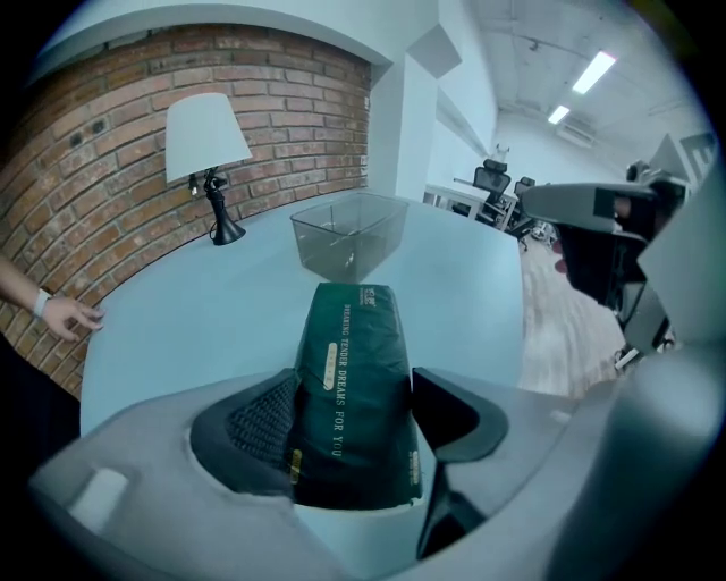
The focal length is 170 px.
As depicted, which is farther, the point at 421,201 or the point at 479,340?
the point at 421,201

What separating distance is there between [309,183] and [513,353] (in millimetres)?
833

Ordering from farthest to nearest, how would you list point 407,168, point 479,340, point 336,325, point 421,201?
point 421,201 → point 407,168 → point 479,340 → point 336,325

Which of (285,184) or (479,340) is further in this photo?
(285,184)

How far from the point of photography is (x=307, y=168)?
60.8cm

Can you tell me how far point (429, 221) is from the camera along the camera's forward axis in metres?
0.525

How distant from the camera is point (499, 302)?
26.8 cm

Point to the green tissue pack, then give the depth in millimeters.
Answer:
(348, 363), 93 millimeters

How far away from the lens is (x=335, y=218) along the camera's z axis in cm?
34.6

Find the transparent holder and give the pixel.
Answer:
[374,227]

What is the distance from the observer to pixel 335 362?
93 millimetres

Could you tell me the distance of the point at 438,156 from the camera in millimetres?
1474

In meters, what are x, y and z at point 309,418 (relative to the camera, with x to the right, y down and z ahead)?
(-0.026, 0.067, 0.073)

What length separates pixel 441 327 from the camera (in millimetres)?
228

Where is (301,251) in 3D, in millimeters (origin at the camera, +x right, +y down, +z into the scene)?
(-101, -62, 283)

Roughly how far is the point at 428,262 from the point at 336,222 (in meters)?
0.214

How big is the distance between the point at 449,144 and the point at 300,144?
2057mm

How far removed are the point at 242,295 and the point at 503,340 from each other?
1.395ft

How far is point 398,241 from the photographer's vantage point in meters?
0.370
